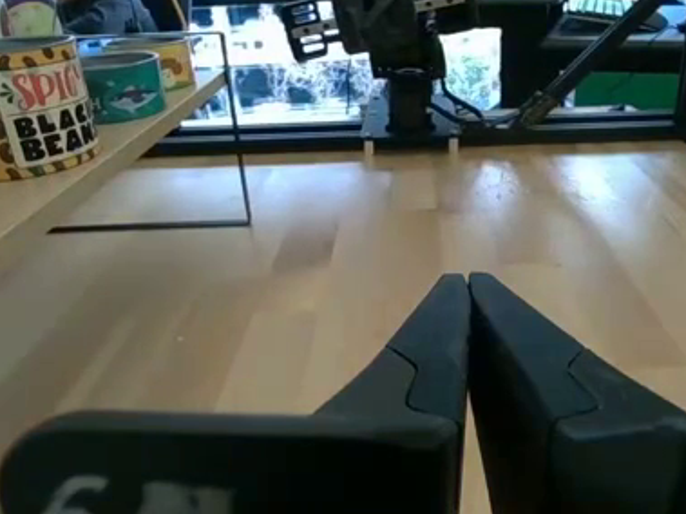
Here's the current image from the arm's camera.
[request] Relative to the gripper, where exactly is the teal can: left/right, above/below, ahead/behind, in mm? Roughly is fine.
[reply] Left: 183 millimeters / up: 4 millimeters / forward: 259 millimeters.
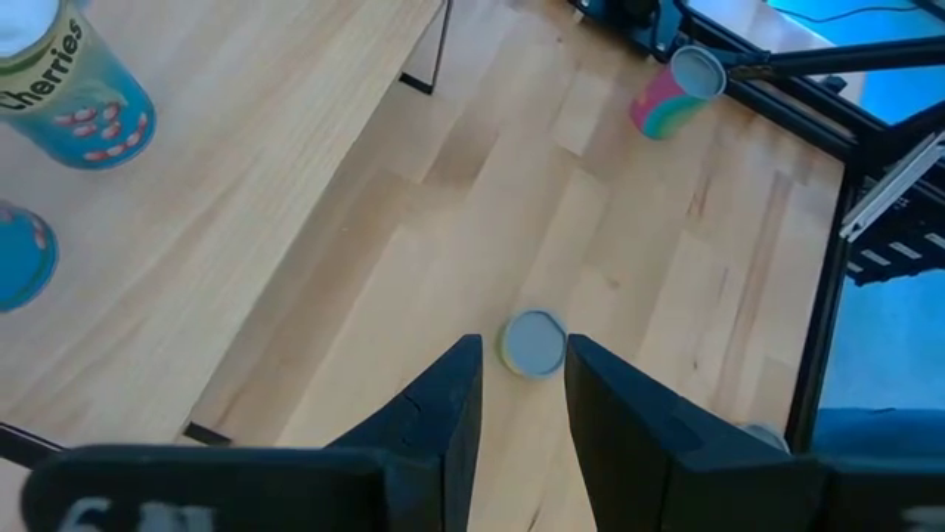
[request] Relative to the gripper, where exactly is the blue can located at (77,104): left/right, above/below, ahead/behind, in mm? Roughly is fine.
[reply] Left: 219 millimeters / up: 53 millimeters / forward: 165 millimeters.
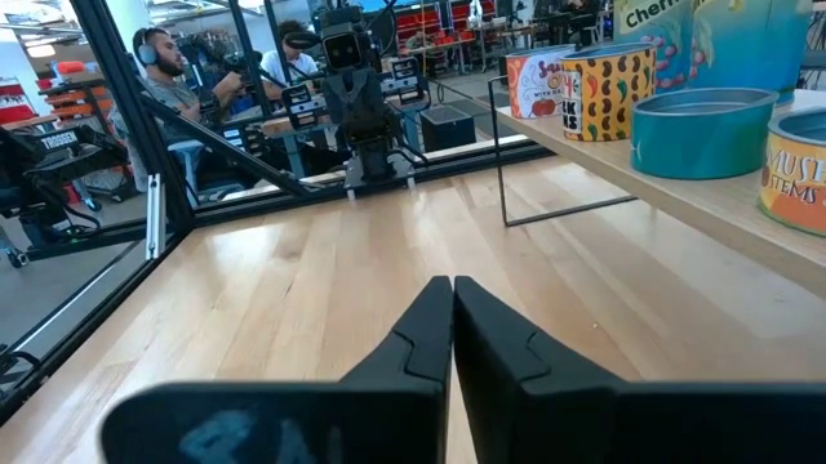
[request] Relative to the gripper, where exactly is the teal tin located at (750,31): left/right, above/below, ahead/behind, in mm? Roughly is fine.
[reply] Right: 218 millimeters / up: 83 millimeters / forward: 213 millimeters.
